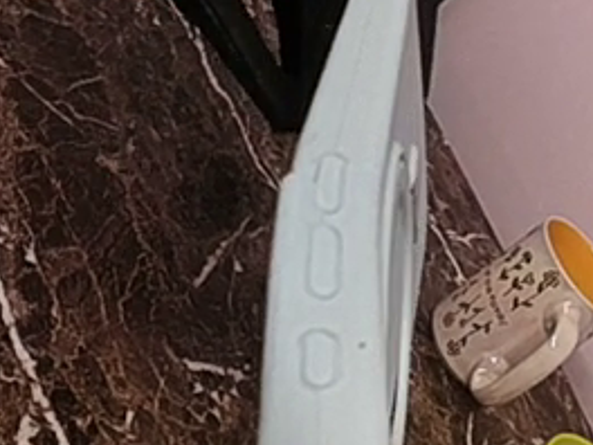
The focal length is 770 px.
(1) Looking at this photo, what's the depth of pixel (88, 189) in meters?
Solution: 0.427m.
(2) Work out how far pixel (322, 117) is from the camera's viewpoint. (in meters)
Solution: 0.104m.
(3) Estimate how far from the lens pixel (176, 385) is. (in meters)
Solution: 0.386m.
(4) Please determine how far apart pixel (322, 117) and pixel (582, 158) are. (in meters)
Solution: 0.679m.
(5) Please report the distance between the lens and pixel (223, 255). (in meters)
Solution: 0.469m.
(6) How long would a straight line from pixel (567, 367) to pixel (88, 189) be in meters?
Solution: 0.489m.
